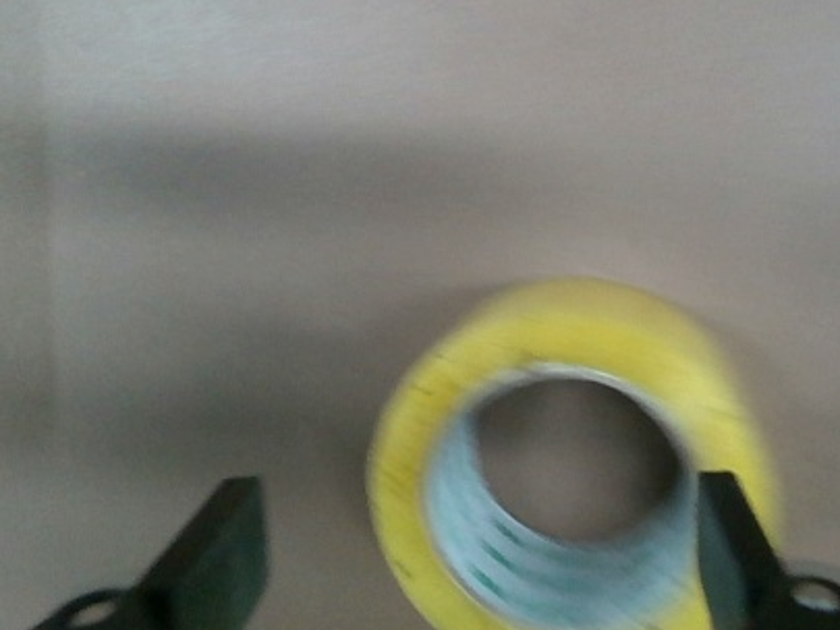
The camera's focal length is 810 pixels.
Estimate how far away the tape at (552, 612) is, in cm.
22.4
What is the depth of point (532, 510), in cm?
26.2
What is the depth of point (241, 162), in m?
0.271
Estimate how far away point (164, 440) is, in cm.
28.2
